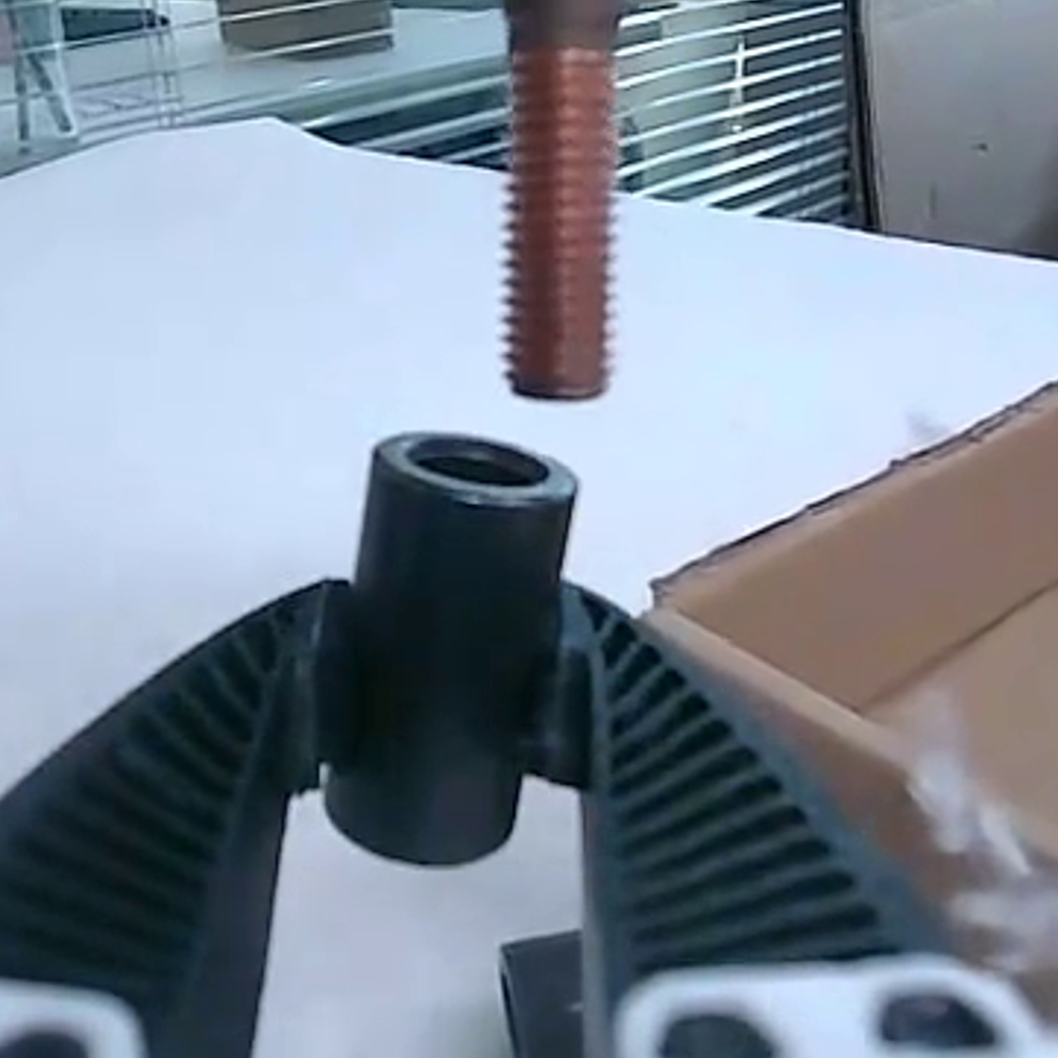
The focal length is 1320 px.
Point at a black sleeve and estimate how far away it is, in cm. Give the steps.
Position in the image: (449, 637)
Edge pixels: (422, 864), (479, 437)
Span in pixels = √((479 − 422)² + (864 − 437)²) = 431 px
True span ≈ 3.8 cm
Depth = focal length × true span ÷ span in pixels = 1320 × 3.8 ÷ 431 = 11.6 cm
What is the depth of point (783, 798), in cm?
9.4
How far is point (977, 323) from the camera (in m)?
0.379
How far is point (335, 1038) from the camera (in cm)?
16.9
